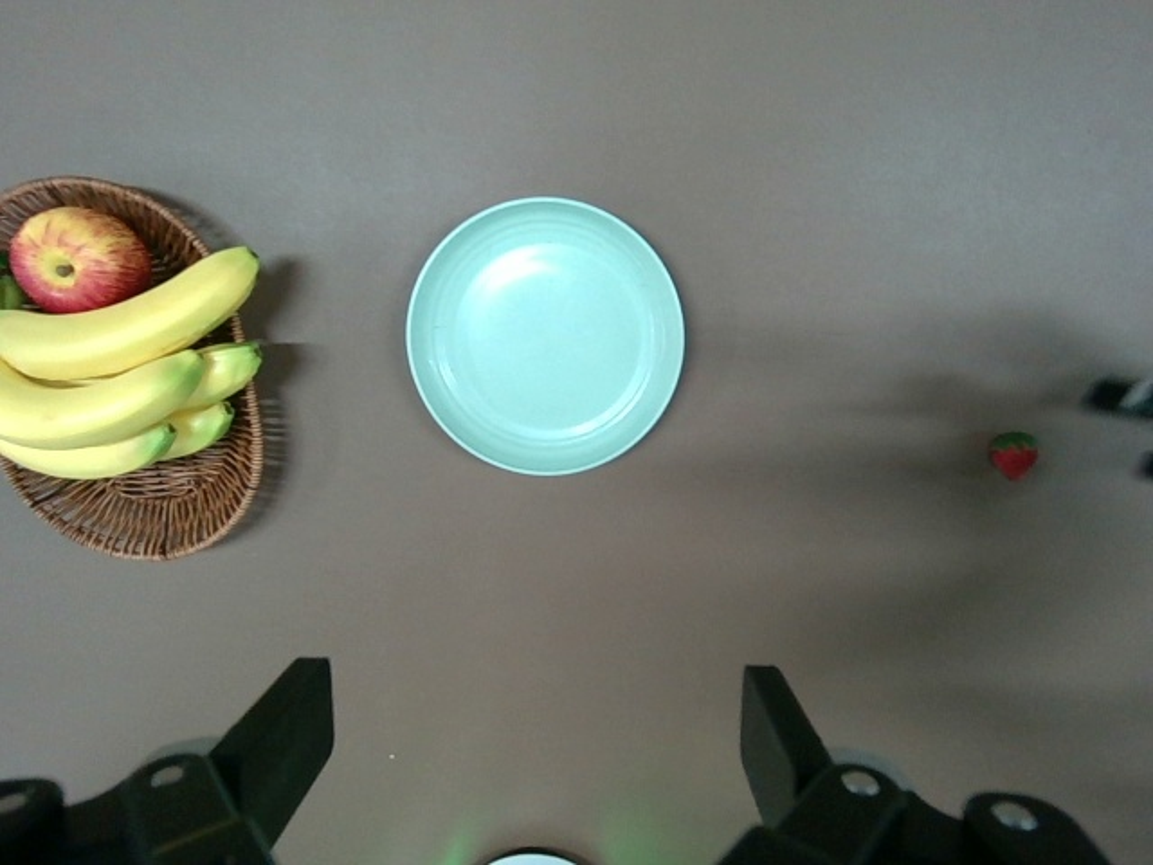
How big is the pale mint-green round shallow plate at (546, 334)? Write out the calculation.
Physical span ≈ 19.8 cm
Edges: (545, 199), (545, 474)
Apparent span = 474 - 199 = 275 px
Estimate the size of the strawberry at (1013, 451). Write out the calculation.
Physical span ≈ 3.6 cm
Edges: (1013, 433), (1013, 480)
Apparent span = 480 - 433 = 47 px
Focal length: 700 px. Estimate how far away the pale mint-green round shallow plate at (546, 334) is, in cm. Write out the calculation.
Distance = focal length × physical span / apparent span = 700 × 19.8 / 275 = 50.4 cm
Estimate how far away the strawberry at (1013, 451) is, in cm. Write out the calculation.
Distance = focal length × physical span / apparent span = 700 × 3.6 / 47 = 53.6 cm
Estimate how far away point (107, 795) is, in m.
0.11
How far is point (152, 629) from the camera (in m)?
0.59
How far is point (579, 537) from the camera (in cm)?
56.4
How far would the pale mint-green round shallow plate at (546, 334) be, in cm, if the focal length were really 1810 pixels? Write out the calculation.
Distance = focal length × physical span / apparent span = 1810 × 19.8 / 275 = 130.3 cm
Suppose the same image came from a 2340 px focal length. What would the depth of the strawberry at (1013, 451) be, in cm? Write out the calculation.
Distance = focal length × physical span / apparent span = 2340 × 3.6 / 47 = 179.2 cm
